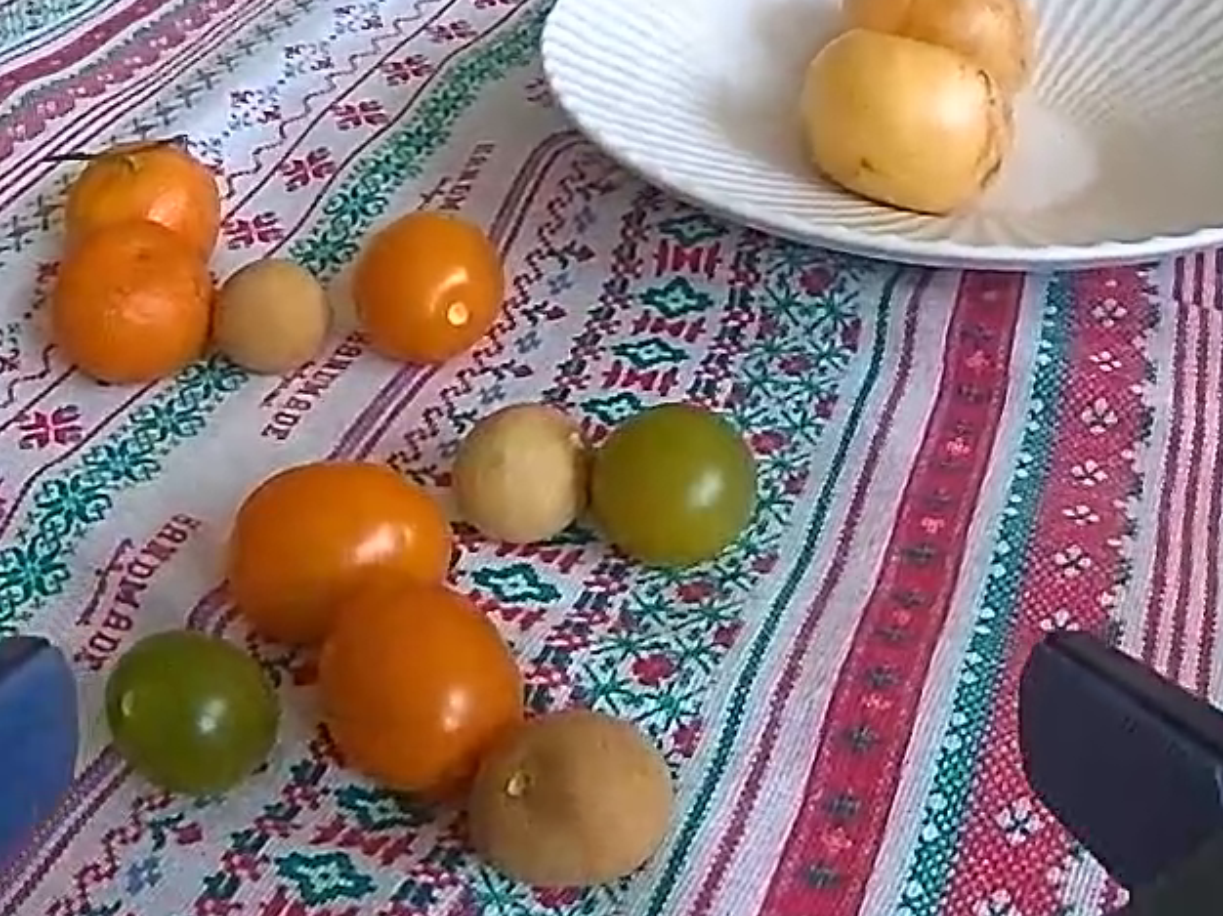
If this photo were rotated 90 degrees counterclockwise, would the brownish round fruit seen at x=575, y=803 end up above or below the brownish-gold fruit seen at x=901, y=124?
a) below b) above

a

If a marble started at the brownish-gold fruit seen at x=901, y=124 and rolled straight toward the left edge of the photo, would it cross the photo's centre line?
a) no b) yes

b

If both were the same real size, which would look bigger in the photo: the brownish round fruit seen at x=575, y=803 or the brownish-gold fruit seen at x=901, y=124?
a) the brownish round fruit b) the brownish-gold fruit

a

